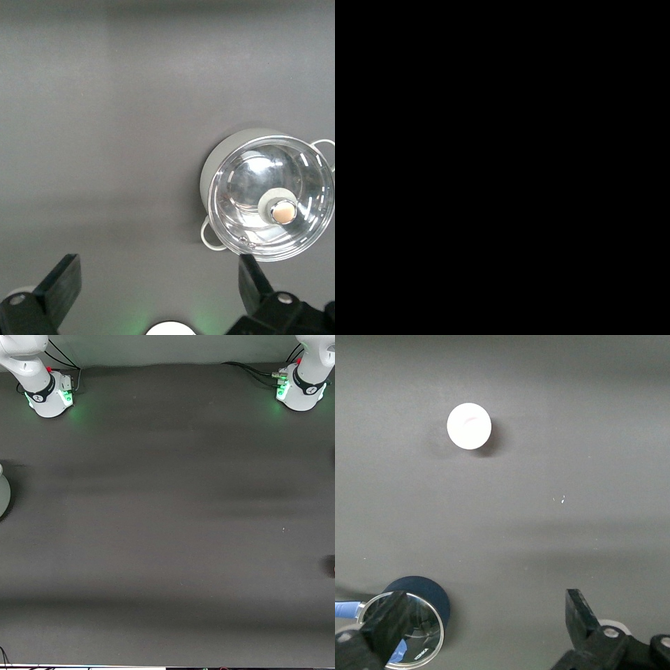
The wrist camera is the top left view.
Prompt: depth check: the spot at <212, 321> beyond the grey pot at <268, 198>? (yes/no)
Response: yes

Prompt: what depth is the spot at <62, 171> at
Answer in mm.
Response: 625 millimetres

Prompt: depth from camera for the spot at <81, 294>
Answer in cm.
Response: 69.5 centimetres

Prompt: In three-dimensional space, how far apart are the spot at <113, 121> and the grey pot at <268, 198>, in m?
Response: 0.360 metres

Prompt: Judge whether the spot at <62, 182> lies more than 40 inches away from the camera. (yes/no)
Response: no

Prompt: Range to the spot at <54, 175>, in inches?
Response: 24.7 inches

